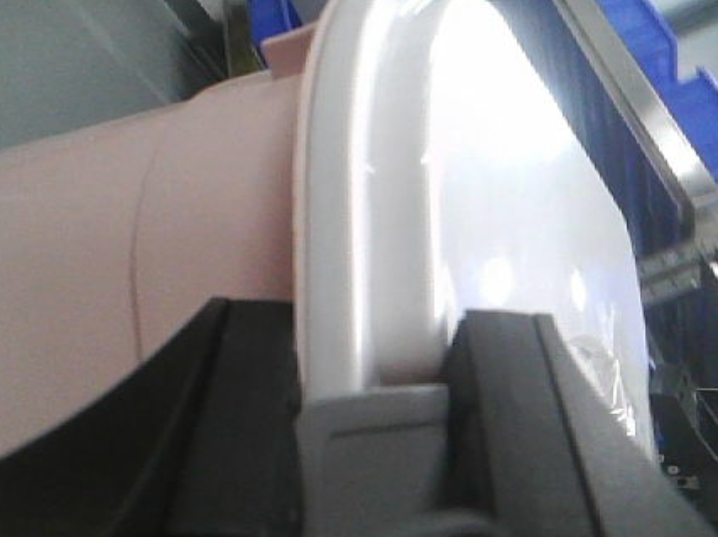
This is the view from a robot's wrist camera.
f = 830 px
How much deeper does the surface at (399, 395) sit in the image than the surface at (154, 520)? Round it.
It's 1in farther away.
I'm wondering how far the surface at (154, 520) is from the surface at (472, 265). Round it.
Somewhere around 3in.
Please tell me the depth of the surface at (345, 345) as seen from the camera. Round it.
4in.
How far are the surface at (399, 395) and the surface at (651, 470) from each other? Round it.
Best guess: 1in.
